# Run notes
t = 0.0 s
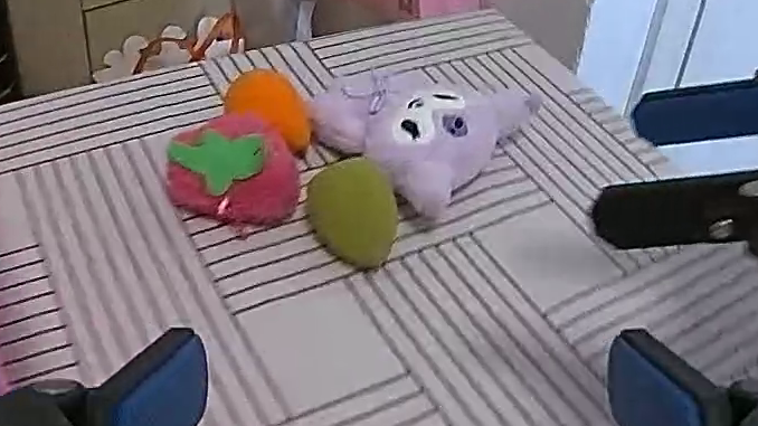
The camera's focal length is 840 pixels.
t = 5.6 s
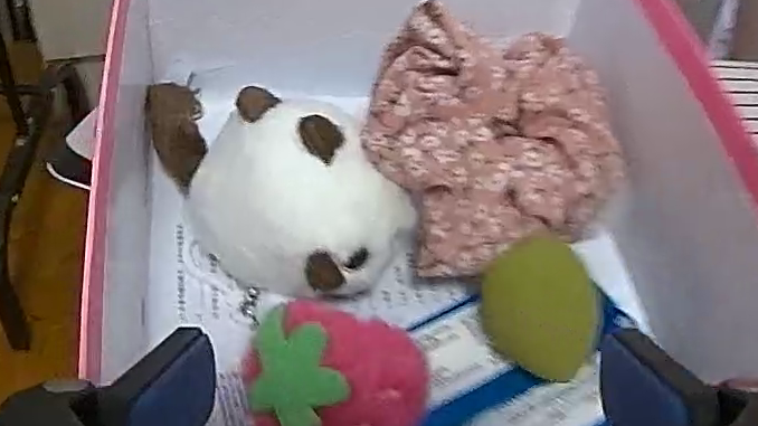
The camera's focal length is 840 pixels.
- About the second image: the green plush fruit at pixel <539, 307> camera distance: 0.283 m
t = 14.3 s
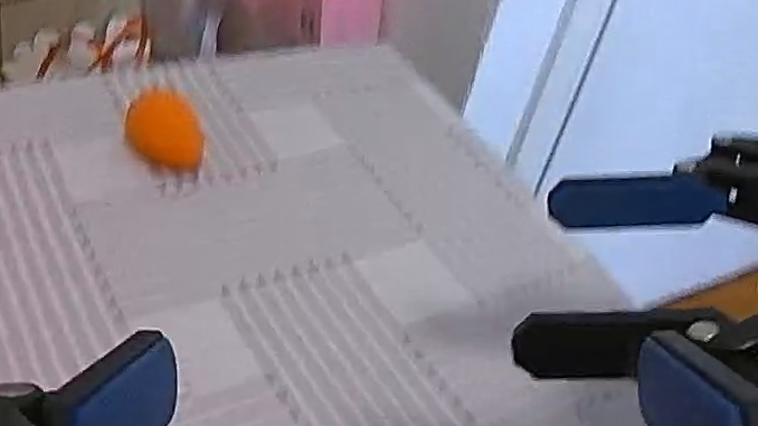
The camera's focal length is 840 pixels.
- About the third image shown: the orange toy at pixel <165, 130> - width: 0.047 m
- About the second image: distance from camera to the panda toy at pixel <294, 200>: 0.278 m
